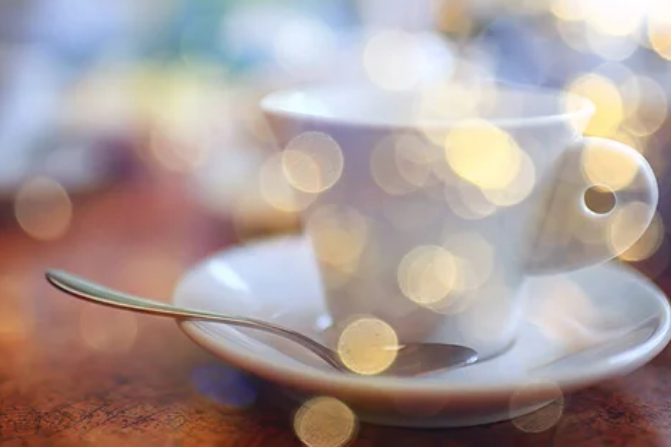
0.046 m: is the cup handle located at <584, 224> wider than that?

No.

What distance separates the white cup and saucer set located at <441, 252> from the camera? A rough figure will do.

0.39 m.

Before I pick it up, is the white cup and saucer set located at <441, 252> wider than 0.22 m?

No.

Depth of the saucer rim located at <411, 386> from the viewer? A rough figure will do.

0.34 m.

